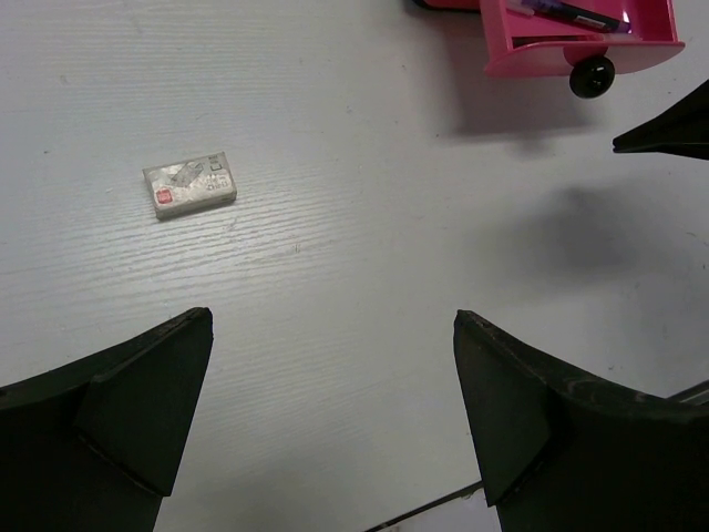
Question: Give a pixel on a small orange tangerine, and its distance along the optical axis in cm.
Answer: I don't see the small orange tangerine anywhere in the frame.

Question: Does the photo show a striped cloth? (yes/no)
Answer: No

